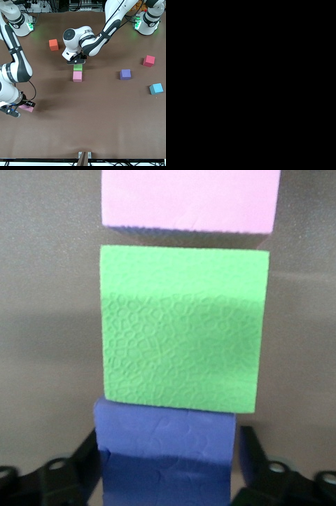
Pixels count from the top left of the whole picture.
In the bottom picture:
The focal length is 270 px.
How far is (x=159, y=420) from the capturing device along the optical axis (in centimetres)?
11.0

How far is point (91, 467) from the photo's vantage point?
130mm

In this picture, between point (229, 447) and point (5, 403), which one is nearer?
point (229, 447)

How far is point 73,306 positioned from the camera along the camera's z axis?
0.170 m

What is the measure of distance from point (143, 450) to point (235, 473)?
3.58 inches

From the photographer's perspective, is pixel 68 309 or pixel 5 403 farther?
pixel 5 403

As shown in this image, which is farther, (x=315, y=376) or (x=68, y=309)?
(x=68, y=309)

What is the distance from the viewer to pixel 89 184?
5.98 inches

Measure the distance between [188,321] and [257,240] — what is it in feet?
0.131

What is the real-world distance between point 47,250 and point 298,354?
158mm

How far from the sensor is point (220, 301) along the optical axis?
0.312ft

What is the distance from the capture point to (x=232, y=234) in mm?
94

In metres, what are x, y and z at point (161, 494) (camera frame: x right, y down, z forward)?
(-0.003, 0.068, 0.117)

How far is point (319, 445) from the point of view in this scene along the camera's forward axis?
158 mm

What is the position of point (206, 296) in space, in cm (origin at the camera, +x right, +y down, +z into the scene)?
(1.4, -1.5, 9.6)

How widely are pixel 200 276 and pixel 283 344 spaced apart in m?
0.081

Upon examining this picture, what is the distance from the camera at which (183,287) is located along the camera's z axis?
96 millimetres

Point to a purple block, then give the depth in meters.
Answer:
(165, 450), 0.112 meters

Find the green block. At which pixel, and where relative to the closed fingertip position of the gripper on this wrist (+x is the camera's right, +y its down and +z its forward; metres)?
[183, 327], offset (0.002, -0.068, -0.064)
